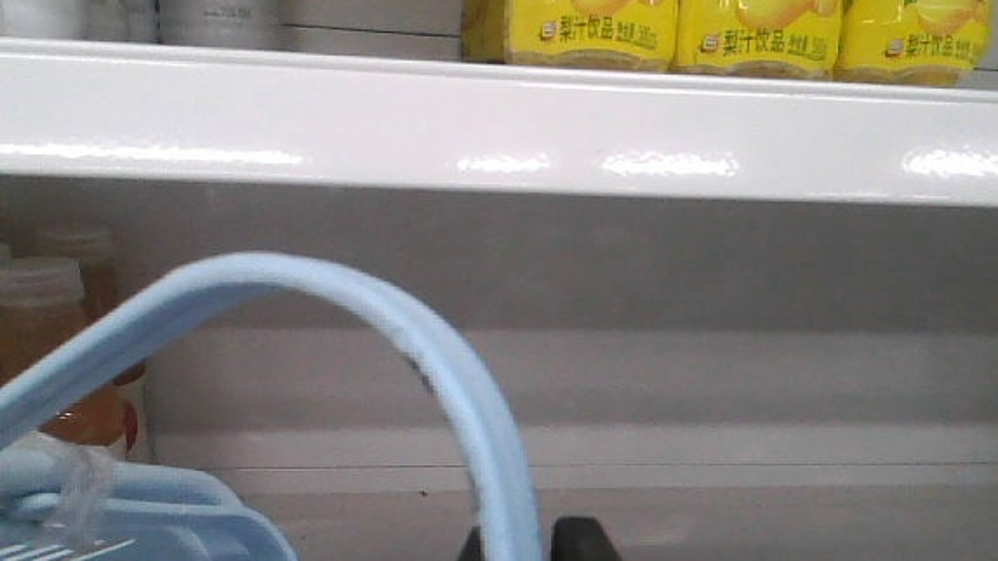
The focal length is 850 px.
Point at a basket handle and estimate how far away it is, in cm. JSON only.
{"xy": [195, 292], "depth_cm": 12.6}
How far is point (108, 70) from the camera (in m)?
0.219
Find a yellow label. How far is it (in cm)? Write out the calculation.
Position in the image: (739, 25)
Opposite edges: (680, 21), (838, 30)
Size in pixels = √((838 − 680)² + (30 − 21)²) = 158 px
Real size ≈ 5.9 cm
Depth = focal length × real size / size in pixels = 850 × 5.9 / 158 = 31.7 cm
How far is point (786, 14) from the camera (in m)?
0.303
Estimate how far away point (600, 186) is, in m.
0.235
